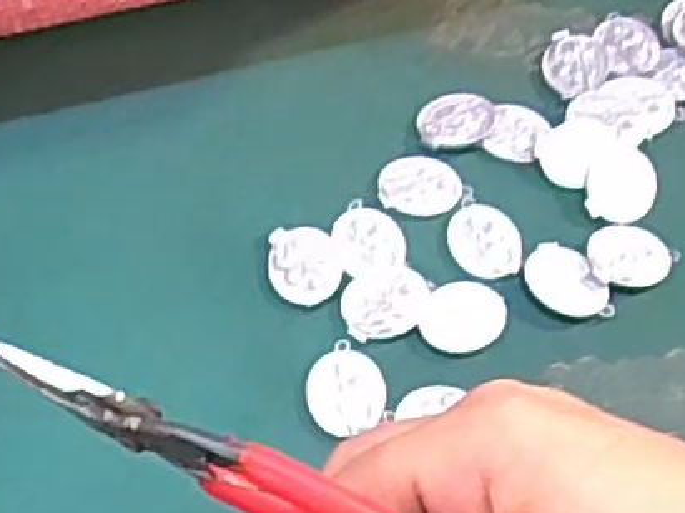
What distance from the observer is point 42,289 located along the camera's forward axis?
1.035ft

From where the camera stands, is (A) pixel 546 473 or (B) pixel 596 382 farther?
(B) pixel 596 382

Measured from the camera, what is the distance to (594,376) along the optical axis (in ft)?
1.028

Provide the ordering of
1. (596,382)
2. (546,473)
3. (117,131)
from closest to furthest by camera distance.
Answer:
(546,473)
(596,382)
(117,131)

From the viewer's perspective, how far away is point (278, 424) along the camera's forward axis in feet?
0.982

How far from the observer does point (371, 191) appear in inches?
13.30

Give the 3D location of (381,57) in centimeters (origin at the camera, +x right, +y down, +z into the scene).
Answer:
(1.3, -6.6, 36.7)

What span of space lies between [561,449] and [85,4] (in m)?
0.220

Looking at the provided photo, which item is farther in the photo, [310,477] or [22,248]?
[22,248]

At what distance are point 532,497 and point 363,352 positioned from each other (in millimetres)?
106

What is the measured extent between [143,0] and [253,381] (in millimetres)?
135

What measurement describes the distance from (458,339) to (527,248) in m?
0.038

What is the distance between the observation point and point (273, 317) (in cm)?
31.6

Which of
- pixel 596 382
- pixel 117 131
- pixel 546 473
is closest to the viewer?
pixel 546 473

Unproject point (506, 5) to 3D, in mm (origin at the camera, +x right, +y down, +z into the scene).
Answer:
(56, -86, 380)

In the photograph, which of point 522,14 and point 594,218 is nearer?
point 594,218

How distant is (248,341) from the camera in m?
0.312

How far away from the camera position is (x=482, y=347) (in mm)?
314

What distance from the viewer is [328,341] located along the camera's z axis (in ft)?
1.024

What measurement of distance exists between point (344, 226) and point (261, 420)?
0.065m

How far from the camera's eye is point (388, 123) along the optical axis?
352 millimetres

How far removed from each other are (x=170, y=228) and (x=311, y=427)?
7.6 cm

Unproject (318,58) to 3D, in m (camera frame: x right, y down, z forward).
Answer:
(-0.008, -0.065, 0.366)
